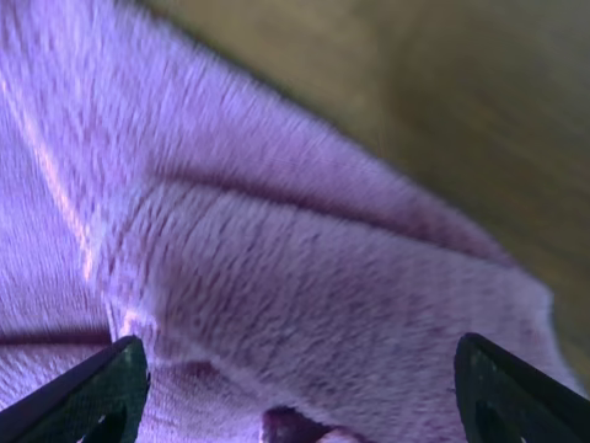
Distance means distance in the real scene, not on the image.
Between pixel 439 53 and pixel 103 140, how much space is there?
0.430 feet

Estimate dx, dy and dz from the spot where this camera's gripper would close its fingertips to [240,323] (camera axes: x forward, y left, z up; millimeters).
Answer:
(44, 19, -1)

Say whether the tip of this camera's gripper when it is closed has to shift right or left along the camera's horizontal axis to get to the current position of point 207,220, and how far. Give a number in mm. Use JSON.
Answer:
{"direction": "left", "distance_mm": 31}

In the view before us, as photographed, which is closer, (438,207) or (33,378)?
(33,378)

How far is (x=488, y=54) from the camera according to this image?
164mm

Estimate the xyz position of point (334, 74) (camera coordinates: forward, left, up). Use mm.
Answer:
(150, -15, 56)

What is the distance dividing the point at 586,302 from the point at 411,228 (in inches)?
3.62

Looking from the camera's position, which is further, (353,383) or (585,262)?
(585,262)

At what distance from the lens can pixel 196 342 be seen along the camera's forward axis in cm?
13.6

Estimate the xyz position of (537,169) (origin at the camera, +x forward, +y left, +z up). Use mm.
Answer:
(169, -104, 22)

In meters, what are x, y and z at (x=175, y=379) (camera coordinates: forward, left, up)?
(0.136, 0.041, -0.054)

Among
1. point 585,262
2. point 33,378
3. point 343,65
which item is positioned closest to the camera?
point 33,378

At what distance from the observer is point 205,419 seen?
0.458 feet

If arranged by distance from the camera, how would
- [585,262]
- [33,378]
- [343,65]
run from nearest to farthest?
[33,378], [343,65], [585,262]

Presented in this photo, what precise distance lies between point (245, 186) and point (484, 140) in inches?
3.95

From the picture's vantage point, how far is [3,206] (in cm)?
12.8

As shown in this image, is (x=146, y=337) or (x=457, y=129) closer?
(x=146, y=337)

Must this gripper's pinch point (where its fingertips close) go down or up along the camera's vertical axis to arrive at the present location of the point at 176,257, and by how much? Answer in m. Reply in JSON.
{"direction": "up", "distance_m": 0.022}

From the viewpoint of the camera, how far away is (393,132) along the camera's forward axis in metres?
0.155

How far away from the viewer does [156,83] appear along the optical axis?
13.5cm

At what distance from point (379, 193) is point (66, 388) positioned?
119 millimetres

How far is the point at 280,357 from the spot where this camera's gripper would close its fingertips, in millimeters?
46

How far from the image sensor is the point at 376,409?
0.469 feet

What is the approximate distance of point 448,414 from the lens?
0.476 feet

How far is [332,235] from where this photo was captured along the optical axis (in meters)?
0.146

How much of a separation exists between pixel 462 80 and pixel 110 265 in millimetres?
151

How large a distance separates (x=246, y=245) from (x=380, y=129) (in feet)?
0.223
